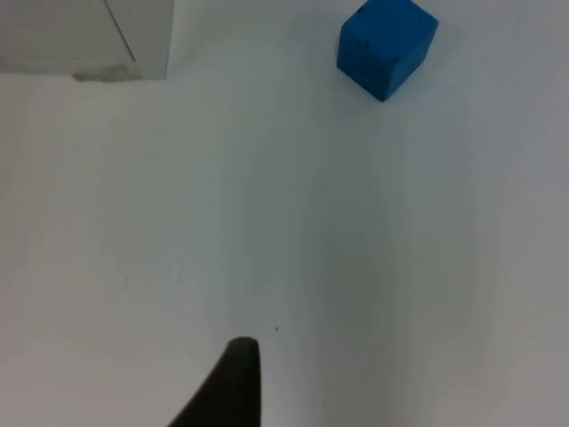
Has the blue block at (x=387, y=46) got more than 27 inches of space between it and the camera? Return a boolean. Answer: false
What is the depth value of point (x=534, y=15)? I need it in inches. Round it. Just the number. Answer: 18
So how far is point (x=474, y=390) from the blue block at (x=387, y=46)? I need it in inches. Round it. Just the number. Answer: 9
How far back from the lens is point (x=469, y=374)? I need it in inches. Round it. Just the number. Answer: 14
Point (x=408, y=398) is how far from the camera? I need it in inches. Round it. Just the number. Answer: 14
